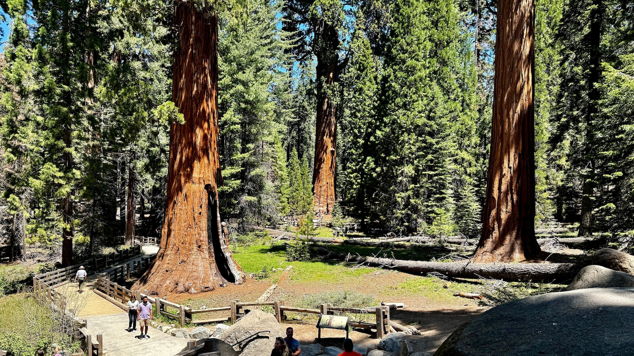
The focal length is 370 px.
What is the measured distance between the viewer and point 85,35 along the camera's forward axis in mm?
20203

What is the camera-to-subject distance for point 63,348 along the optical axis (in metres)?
10.3

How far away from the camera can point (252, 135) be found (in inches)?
1206

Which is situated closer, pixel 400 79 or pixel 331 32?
pixel 400 79

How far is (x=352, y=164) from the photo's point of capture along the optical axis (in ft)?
124

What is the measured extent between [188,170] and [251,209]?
15.4 meters

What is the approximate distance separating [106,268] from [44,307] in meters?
10.1

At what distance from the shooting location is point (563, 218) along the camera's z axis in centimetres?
3391

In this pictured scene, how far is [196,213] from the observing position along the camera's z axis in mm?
15414

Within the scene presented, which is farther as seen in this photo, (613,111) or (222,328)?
(613,111)

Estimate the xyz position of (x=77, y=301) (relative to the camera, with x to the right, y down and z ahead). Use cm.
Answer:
(-974, 503, 1501)

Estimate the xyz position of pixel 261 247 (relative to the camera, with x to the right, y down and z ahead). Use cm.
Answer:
(-417, 518, 2761)

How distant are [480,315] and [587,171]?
63.5ft

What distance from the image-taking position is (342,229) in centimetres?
3200

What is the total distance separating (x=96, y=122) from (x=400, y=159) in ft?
66.6

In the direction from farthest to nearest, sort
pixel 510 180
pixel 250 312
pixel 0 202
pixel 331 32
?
pixel 331 32 → pixel 0 202 → pixel 510 180 → pixel 250 312

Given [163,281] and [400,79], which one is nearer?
[163,281]

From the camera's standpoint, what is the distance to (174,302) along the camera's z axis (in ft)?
44.9

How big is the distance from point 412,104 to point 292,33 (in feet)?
51.8

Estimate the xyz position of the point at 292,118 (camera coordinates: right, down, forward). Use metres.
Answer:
(-3.17, -7.75, 47.84)

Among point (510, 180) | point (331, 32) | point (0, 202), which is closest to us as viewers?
point (510, 180)

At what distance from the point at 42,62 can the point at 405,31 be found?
77.4ft

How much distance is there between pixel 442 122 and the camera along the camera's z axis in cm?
2764
